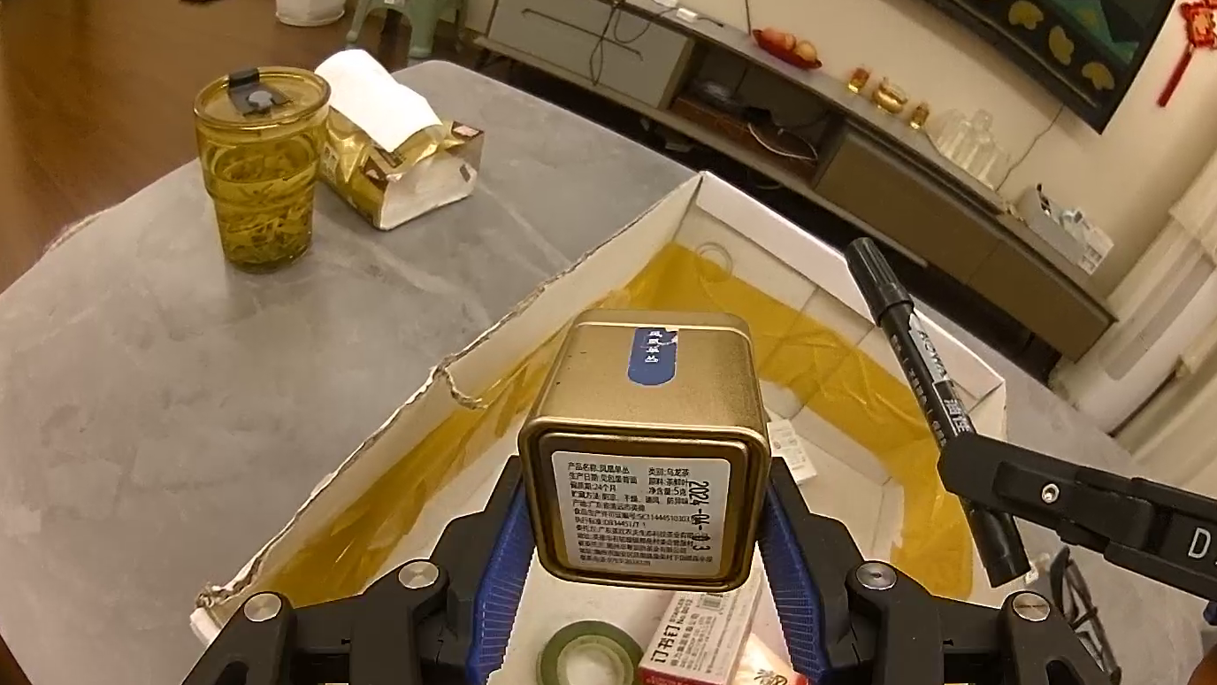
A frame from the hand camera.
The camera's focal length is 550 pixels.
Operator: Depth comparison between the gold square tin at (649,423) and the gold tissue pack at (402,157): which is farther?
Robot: gold tissue pack
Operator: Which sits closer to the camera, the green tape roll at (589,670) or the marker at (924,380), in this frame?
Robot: marker
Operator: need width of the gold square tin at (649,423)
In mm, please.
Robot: 46
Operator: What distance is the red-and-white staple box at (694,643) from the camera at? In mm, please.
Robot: 205
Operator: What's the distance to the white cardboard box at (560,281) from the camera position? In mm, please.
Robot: 189
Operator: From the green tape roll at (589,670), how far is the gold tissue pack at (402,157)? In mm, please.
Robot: 325
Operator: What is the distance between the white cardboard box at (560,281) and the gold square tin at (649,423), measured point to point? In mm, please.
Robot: 103
